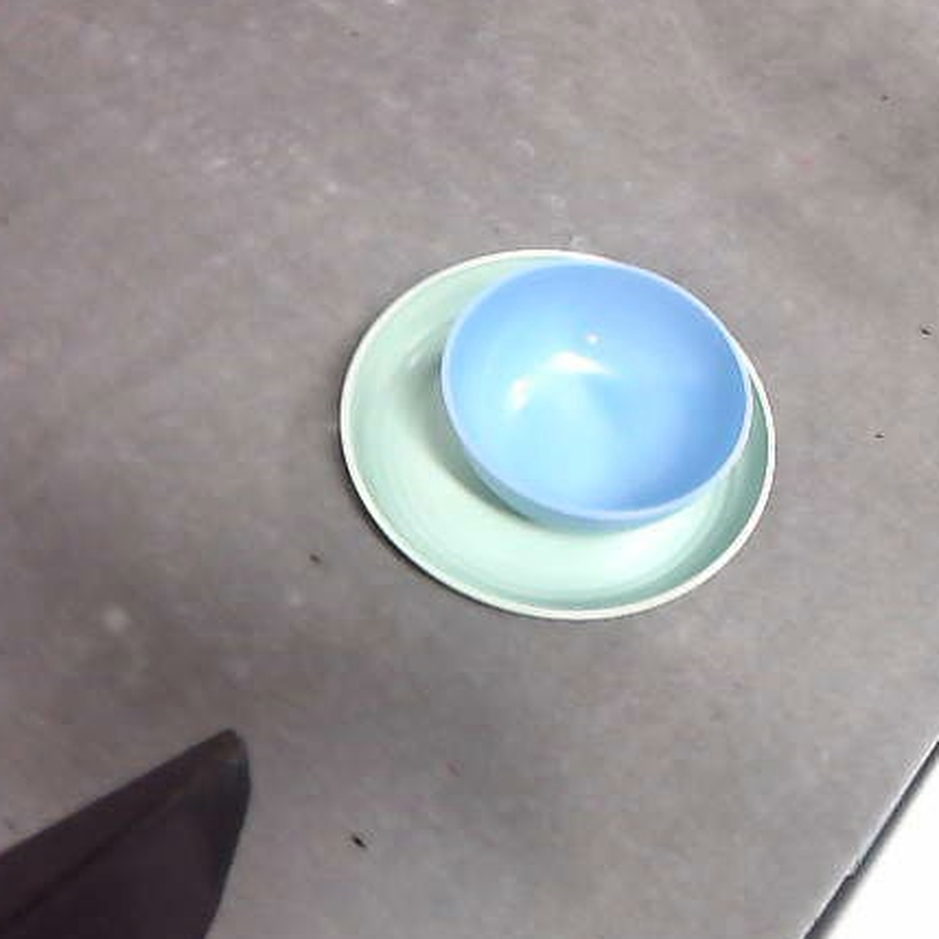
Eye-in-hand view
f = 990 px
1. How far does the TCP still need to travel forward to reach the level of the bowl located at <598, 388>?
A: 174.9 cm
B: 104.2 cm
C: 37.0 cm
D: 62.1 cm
C: 37.0 cm
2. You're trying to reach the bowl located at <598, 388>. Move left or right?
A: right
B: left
B: left
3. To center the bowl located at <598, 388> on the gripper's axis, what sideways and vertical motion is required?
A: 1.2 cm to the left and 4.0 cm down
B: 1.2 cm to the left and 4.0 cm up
A: 1.2 cm to the left and 4.0 cm down
